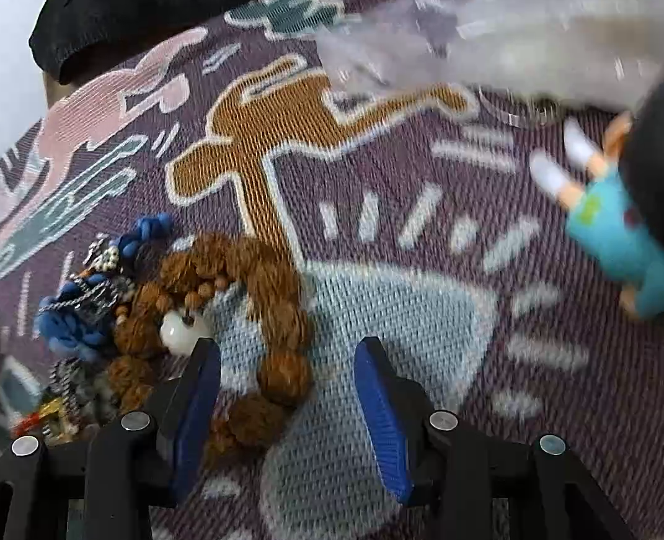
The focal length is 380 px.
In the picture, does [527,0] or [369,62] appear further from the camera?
[369,62]

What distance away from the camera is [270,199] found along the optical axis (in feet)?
0.591

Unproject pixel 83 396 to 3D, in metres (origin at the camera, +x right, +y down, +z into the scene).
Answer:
(-0.109, 0.059, 0.139)

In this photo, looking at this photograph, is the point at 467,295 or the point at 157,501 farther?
the point at 467,295

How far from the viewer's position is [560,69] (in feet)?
0.343

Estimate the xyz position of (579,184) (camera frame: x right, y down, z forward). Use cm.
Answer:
(10.6, -3.4, 13.3)

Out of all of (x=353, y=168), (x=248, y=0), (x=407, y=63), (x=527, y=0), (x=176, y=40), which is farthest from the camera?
(x=248, y=0)

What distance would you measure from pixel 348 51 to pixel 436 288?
116mm

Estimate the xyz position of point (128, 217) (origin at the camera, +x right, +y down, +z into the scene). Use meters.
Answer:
(-0.123, -0.031, 0.208)

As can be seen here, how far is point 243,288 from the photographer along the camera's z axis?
159 millimetres

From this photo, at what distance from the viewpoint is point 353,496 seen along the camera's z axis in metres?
0.108

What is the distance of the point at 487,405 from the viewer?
112mm

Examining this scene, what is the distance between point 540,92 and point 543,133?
46 millimetres

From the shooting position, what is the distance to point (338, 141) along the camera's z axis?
188 millimetres

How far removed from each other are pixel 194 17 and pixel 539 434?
56.4cm

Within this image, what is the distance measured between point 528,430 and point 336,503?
65 mm

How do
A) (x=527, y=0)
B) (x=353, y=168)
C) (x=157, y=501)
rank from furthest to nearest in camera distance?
1. (x=353, y=168)
2. (x=527, y=0)
3. (x=157, y=501)

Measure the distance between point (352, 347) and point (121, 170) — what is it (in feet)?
0.689

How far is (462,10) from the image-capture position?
0.107 meters

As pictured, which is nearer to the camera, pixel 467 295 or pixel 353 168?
pixel 467 295

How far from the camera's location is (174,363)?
14.9 centimetres

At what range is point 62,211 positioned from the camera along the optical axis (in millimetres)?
235

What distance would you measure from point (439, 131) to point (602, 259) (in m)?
0.100
